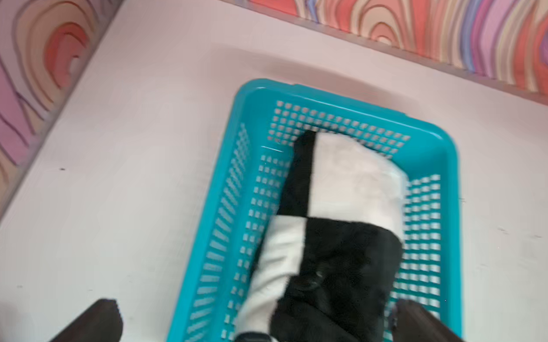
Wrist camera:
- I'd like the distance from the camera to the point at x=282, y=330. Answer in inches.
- 10.7in
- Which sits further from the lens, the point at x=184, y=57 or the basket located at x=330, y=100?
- the point at x=184, y=57
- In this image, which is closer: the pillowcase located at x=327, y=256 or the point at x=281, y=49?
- the pillowcase located at x=327, y=256
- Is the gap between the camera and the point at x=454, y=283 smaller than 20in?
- yes
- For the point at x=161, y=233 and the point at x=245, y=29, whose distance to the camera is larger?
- the point at x=245, y=29
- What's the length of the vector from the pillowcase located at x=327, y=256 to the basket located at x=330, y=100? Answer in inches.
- 6.5in
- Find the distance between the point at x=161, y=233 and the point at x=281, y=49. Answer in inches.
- 12.8in
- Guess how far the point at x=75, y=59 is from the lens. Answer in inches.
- 16.7in
